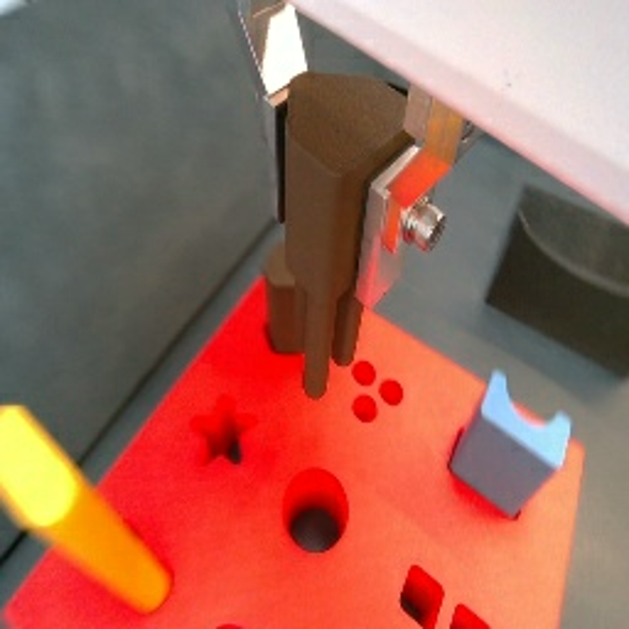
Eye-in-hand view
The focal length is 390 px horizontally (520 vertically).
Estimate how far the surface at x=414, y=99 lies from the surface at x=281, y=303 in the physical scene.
13.9 cm
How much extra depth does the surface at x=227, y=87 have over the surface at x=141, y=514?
15.8 cm
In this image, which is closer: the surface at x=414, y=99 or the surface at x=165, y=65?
the surface at x=414, y=99
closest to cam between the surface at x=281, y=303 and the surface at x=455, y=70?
the surface at x=455, y=70
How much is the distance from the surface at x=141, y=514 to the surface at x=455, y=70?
21.6 cm
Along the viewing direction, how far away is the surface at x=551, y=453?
17.5 cm
